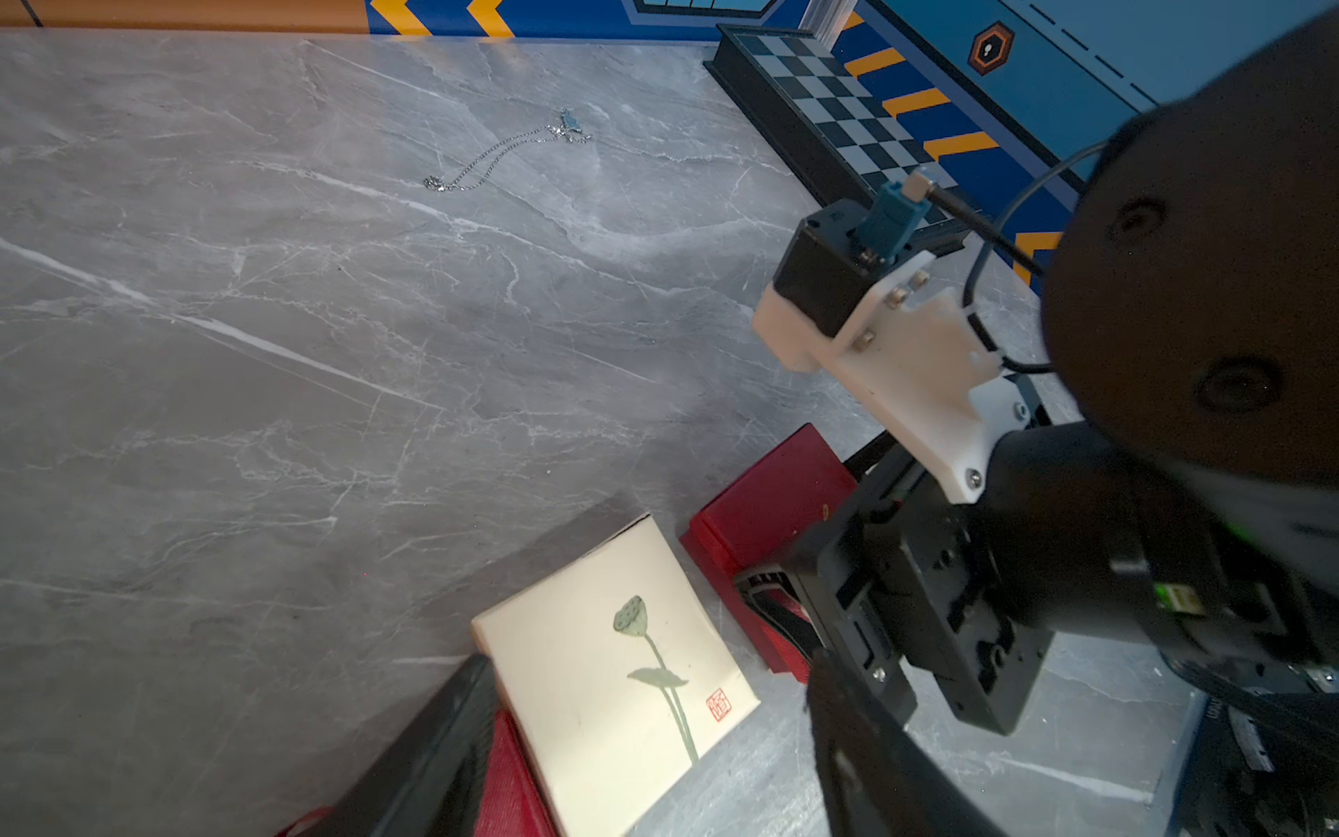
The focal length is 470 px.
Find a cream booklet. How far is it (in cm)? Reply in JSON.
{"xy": [621, 681], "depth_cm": 18.6}
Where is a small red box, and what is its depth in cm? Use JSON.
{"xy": [764, 501], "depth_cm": 23.8}
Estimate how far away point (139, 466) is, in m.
0.20
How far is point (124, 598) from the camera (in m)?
0.18
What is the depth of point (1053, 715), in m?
0.28
